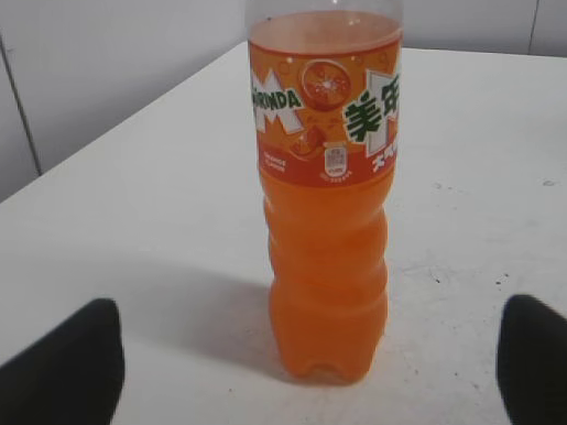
- measured distance pixel column 153, row 3 to the bottle at pixel column 327, row 206: 18.5 in
- z offset pixel column 176, row 186 from the bottle at pixel column 327, row 206: 8.2 in
- camera range to pixel column 270, row 88: 7.6 in
